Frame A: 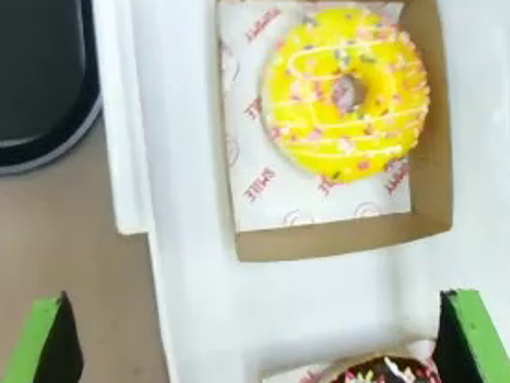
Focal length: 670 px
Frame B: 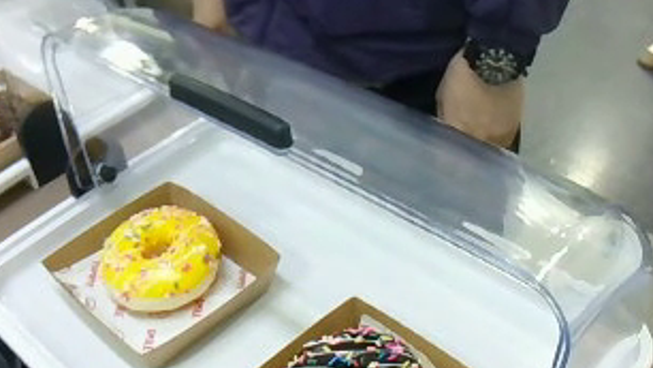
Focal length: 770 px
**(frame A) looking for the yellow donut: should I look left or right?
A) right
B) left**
A

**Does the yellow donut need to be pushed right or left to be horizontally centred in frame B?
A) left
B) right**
B

